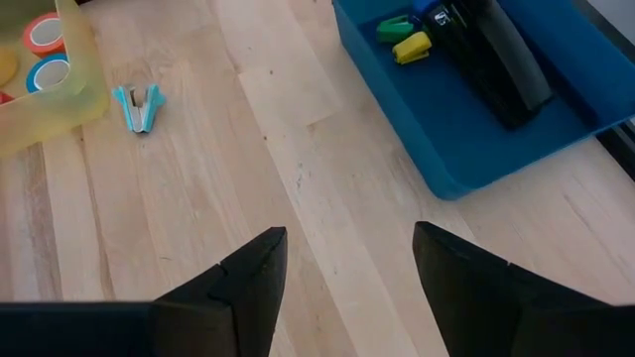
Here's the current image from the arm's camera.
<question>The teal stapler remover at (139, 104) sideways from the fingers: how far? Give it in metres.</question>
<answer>0.212 metres left</answer>
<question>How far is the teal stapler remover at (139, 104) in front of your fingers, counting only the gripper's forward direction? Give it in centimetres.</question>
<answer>approx. 26.9 centimetres</answer>
